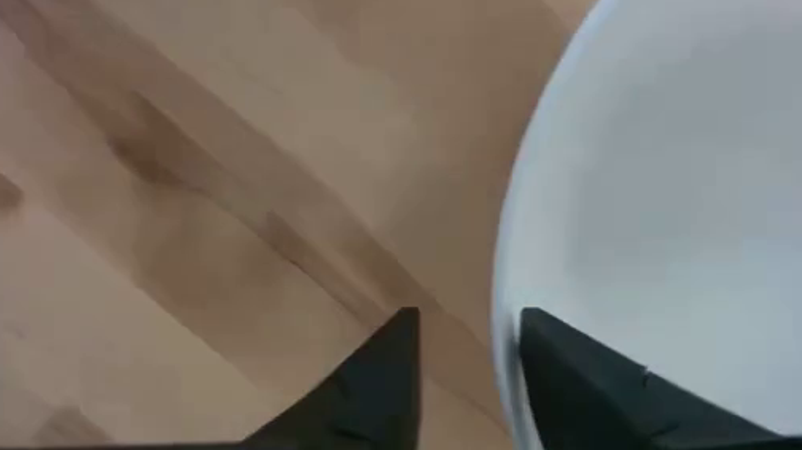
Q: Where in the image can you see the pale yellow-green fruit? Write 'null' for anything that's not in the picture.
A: null
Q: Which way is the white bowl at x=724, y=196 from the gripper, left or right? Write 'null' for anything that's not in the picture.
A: Right.
